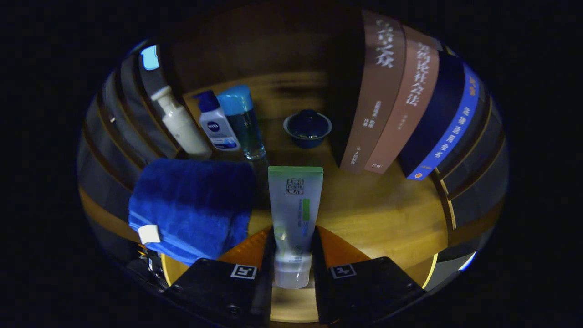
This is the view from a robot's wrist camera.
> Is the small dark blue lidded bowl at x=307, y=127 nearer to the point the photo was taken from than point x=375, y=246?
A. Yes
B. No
B
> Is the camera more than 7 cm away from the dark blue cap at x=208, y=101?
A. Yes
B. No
A
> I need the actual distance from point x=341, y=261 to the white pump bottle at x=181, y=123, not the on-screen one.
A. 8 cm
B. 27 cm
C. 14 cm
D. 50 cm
B
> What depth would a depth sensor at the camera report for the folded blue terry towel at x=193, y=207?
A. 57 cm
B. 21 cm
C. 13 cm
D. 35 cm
C
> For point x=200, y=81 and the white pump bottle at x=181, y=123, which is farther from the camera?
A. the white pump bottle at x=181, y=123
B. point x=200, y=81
B
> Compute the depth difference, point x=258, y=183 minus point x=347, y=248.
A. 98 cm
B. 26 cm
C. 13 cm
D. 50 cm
C
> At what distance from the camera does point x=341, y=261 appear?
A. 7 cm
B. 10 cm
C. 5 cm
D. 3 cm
A
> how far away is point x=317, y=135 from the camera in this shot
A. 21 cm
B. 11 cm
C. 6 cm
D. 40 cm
A
